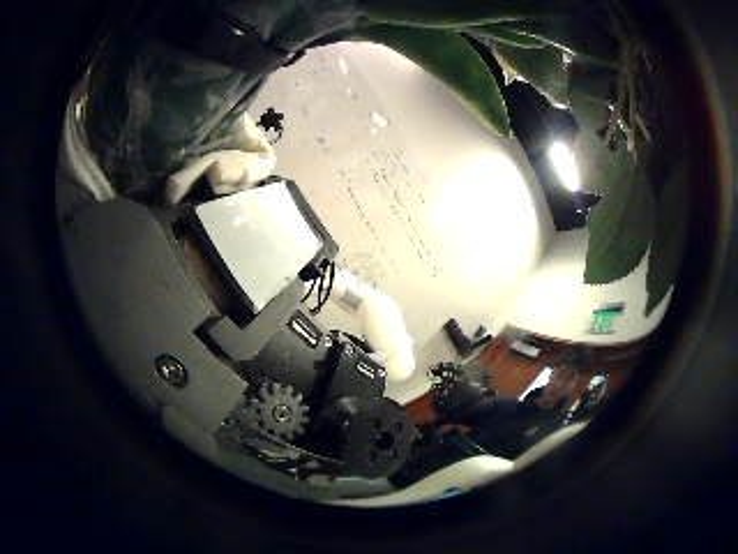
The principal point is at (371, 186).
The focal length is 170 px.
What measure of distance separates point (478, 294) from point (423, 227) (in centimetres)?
62.3

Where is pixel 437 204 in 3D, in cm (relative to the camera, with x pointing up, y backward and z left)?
(-11.0, -108.5, -42.2)

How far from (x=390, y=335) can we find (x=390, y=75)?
1711mm

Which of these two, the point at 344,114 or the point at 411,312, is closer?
the point at 411,312

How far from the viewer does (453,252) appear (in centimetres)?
100.2

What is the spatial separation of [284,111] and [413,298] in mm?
1555

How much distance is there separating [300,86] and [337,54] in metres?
0.55

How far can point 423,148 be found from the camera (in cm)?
119.4

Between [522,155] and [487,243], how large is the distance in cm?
91.5

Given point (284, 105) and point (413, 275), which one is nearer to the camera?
point (413, 275)

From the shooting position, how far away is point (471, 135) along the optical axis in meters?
1.26

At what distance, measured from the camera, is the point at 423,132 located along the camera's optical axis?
4.048 feet

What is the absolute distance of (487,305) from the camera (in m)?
0.91

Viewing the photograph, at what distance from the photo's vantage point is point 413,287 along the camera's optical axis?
0.93 meters

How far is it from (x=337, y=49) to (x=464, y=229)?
1.96 metres

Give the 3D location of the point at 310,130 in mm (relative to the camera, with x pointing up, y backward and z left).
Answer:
(398, -1157, 429)

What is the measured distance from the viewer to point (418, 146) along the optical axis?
1.20 m

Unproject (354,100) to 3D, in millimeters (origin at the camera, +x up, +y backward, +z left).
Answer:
(673, -1272, 135)

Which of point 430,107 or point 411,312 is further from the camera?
point 430,107

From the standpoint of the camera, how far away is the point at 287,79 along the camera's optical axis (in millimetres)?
1293

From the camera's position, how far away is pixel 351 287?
35.0cm
